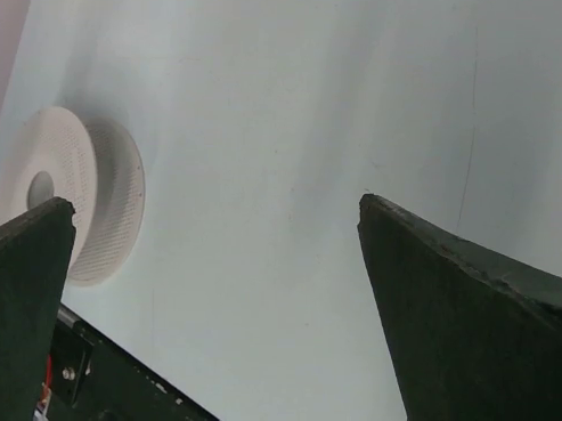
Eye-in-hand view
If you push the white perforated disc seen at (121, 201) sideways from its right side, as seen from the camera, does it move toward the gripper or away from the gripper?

away from the gripper

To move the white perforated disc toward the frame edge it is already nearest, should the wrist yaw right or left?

right

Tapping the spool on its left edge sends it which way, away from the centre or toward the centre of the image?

toward the centre

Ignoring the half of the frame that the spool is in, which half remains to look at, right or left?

right

